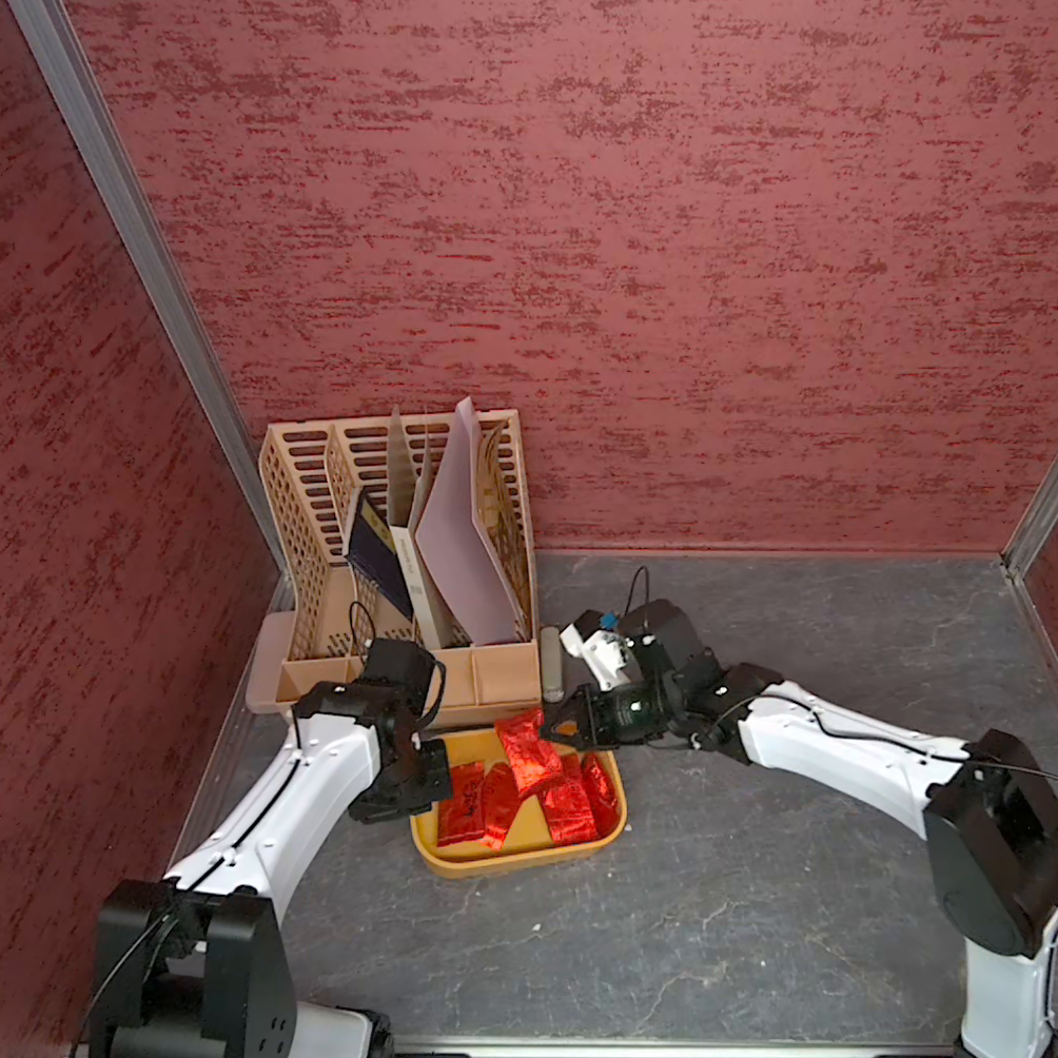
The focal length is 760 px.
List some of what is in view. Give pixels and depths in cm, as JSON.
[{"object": "beige thin book", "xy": [426, 624], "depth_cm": 95.4}, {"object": "brown cardboard sheet", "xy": [398, 446], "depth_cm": 101.9}, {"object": "dark blue booklet", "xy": [371, 539], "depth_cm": 97.3}]
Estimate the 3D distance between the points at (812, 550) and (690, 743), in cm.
69.2
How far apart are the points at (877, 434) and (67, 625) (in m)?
1.024
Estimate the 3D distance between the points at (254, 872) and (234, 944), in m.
0.049
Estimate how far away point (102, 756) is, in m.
0.828
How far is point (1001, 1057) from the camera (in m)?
0.631
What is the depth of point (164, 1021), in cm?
43.6
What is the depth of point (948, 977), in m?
0.834
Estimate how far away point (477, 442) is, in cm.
95.9
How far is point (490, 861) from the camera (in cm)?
82.8
